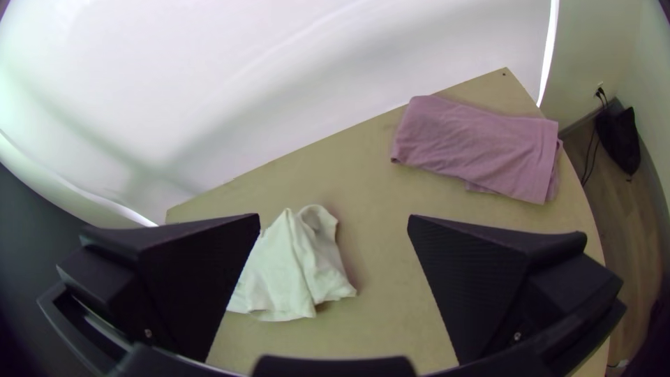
Please verify whether the lens is less than 150 mm from the surface at [488, 160]. Yes or no?

no

How far away from the viewer does the surface at [157, 190] sit?

about 750 mm

What's the distance from my viewpoint to the surface at [456, 275]?

about 66 mm

Compute the depth of the surface at [356, 168] in camera coordinates.

about 473 mm

Compute the depth of the surface at [326, 27] in camera coordinates.

about 391 mm

Depth reading at the surface at [389, 201]?

about 412 mm

Let me check the distance from the surface at [330, 90] to the surface at [456, 275].

about 489 mm

